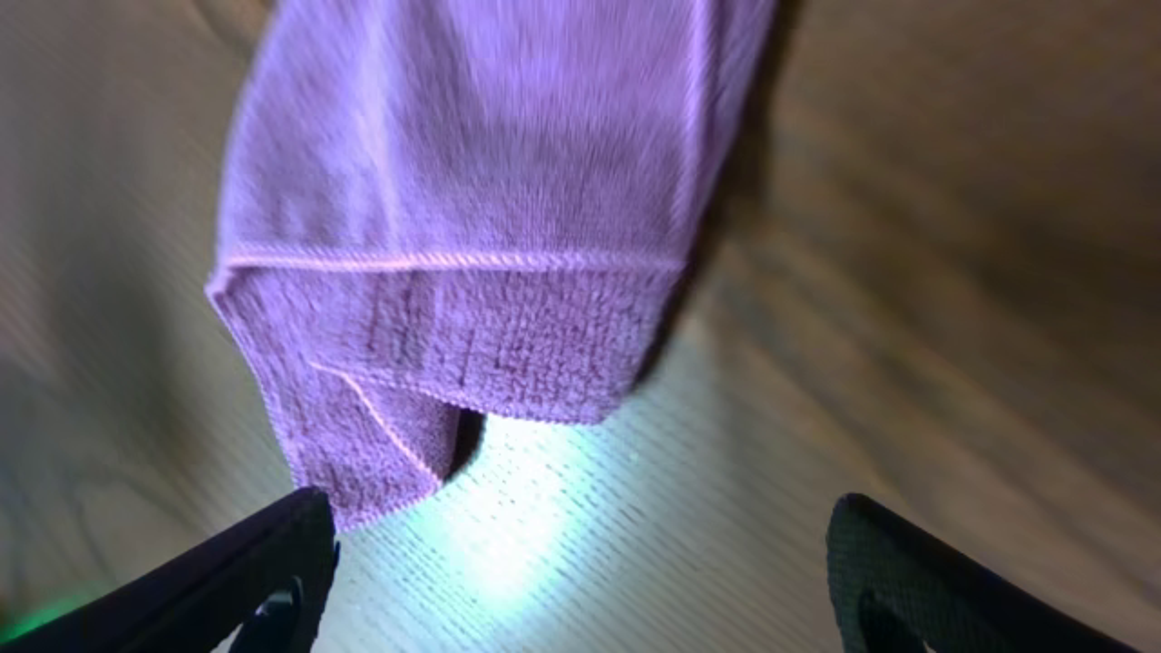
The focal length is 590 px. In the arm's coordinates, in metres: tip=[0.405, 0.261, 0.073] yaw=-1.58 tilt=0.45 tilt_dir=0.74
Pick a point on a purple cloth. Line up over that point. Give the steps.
Purple cloth: at (481, 138)
Where the gripper would land: (666, 414)
Error right in the image ≈ -0.042 m
Error up in the image ≈ 0.076 m
Image right, in the arm's axes = (cos(yaw), sin(yaw)) = (cos(-1.58), sin(-1.58)) = (-0.009, -1.000)
Image up, in the arm's axes = (-sin(yaw), cos(yaw)) = (1.000, -0.009)
Move = error right × image right + error up × image up = -0.042 × (-0.009, -1.000) + 0.076 × (1.000, -0.009) = (0.076, 0.041) m
Goal = tip + move = (0.405, 0.261) + (0.076, 0.041) = (0.481, 0.302) m
Distance to move = √(0.076² + 0.041²) = 0.086 m
Lined up to begin with (within 0.02 m)? 0.086 ≥ 0.02, so no
